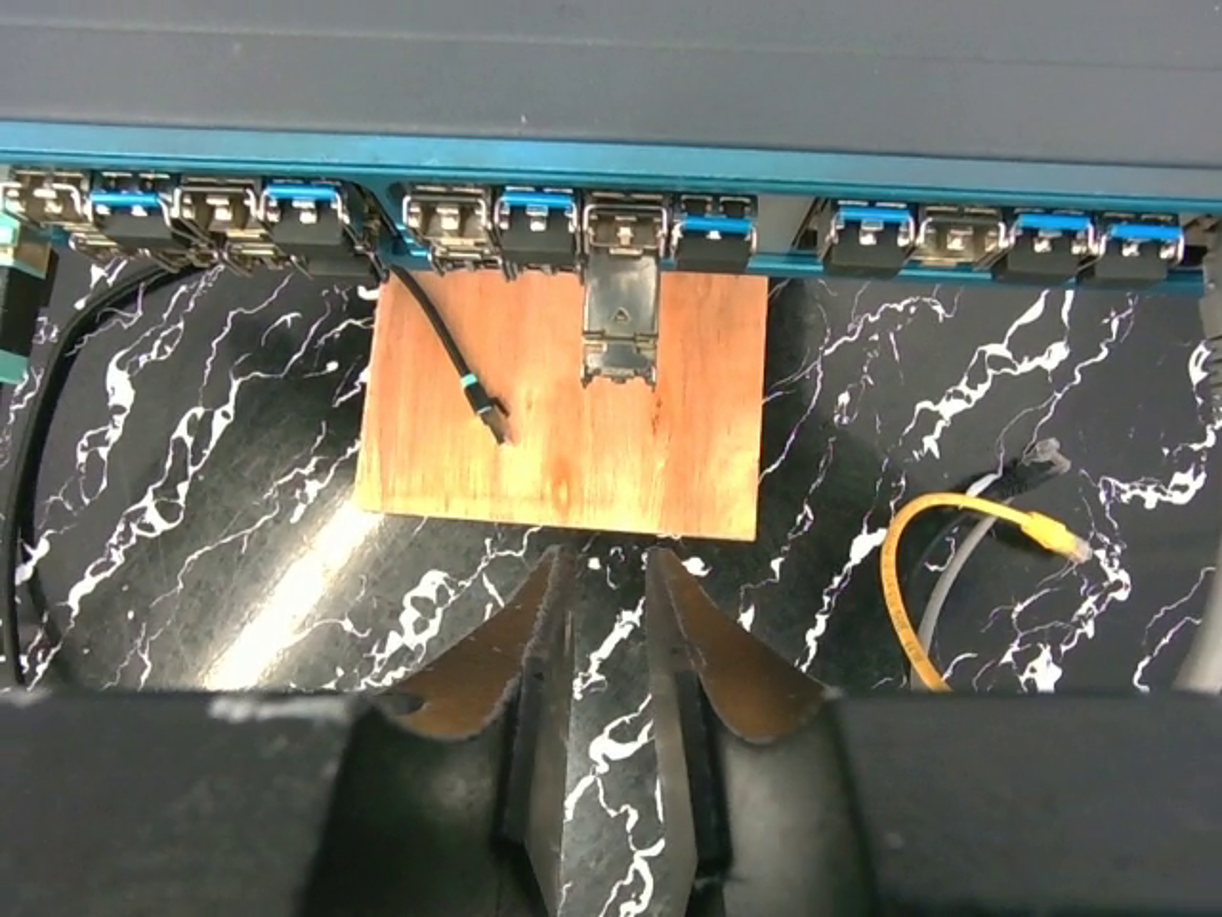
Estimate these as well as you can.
(1) From this photo, how wide is the port @ (715, 228)?
Solution: 1.3 centimetres
